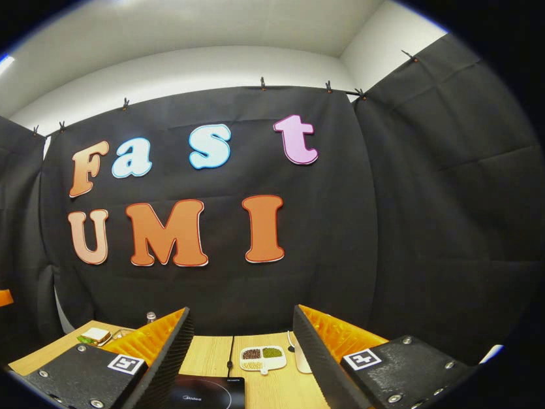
Q1. Say the depth of pixel column 337, row 121. (Unit: meters)
A1. 0.932m

Q2. At what distance from the camera does pixel column 149, row 242 appear? (Unit: meters)
A2. 0.719m

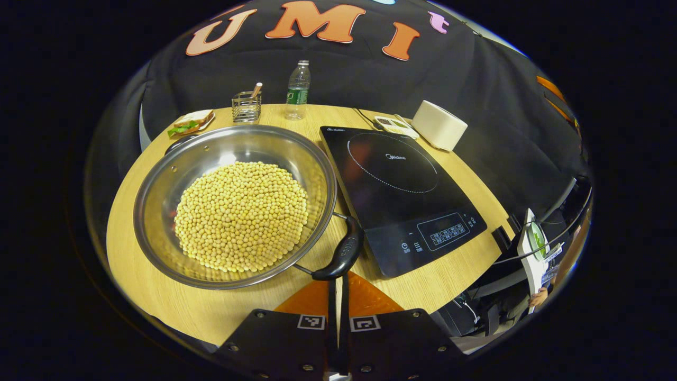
Q3. Say the depth of pixel column 377, row 316. (Unit: meters)
A3. 0.065m

Q4. At what distance from the camera does pixel column 200, row 236 appear? (Unit: meters)
A4. 0.159m

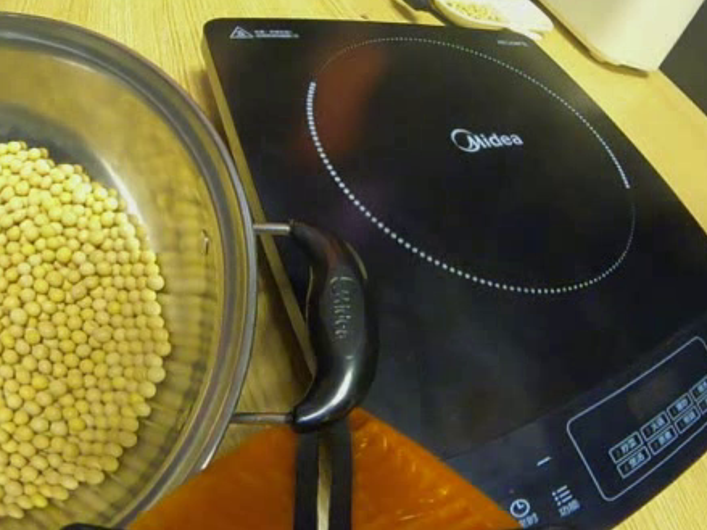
Q5. Say the depth of the pale wooden table at column 704, row 195. (Unit: meters)
A5. 0.408m

Q6. At what distance from the camera does the flat black induction cooktop at column 488, row 226 appear? (Unit: meters)
A6. 0.230m

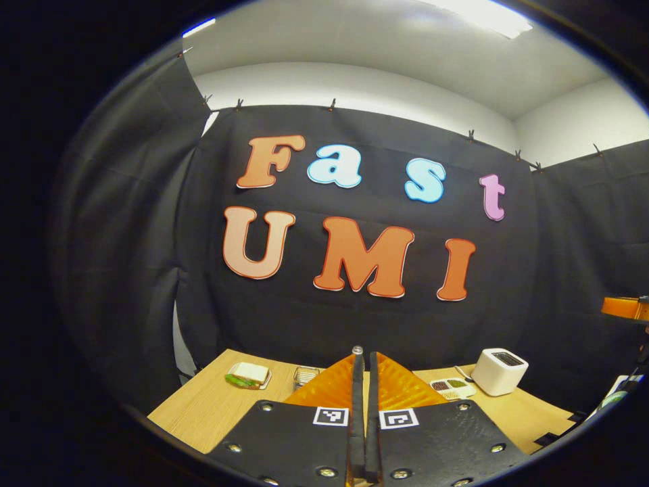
Q7. Say the depth of the white toaster at column 500, row 370. (Unit: meters)
A7. 0.405m

Q8. At what distance from the camera does pixel column 325, row 311 appear? (Unit: meters)
A8. 0.828m

